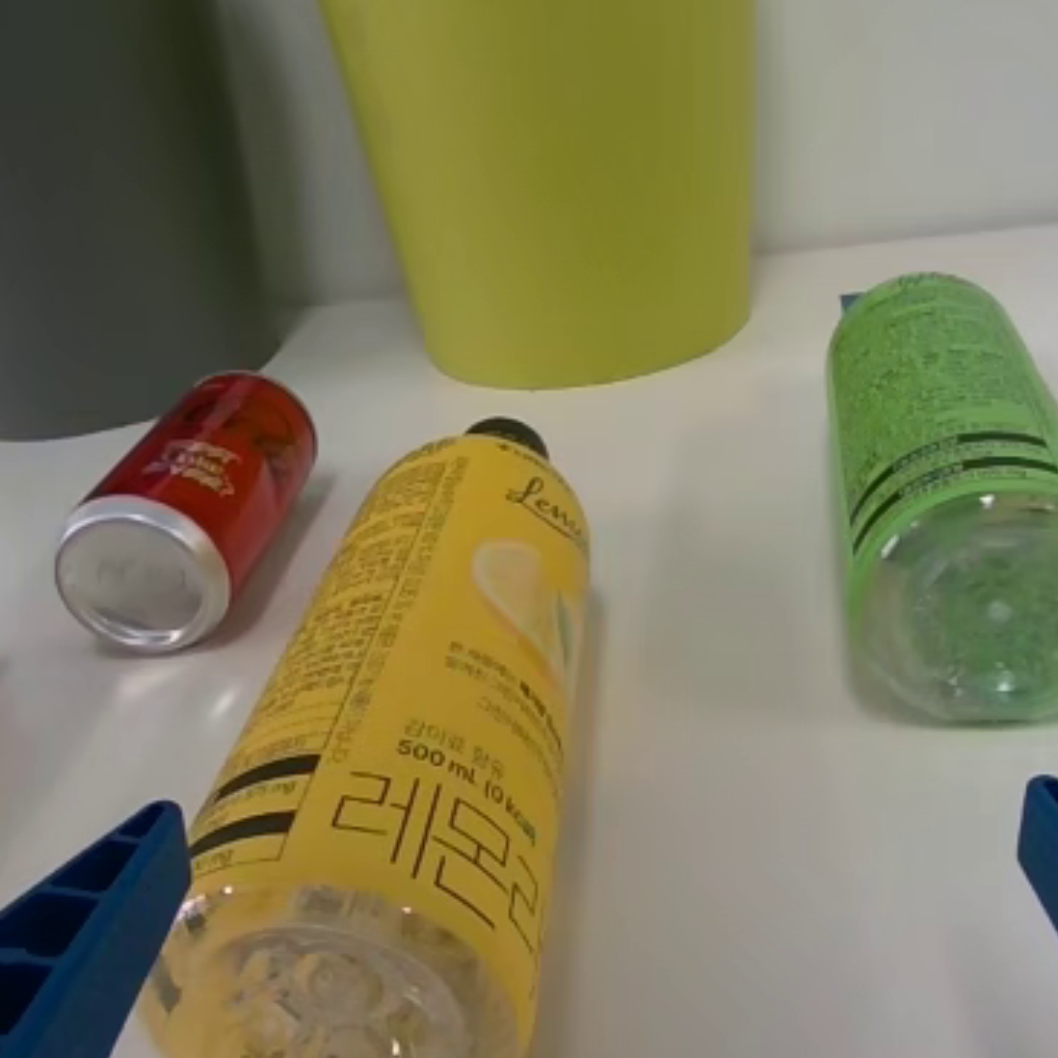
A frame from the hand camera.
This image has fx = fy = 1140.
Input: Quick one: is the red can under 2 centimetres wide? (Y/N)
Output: N
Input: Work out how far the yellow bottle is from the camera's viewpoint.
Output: 18.6 centimetres
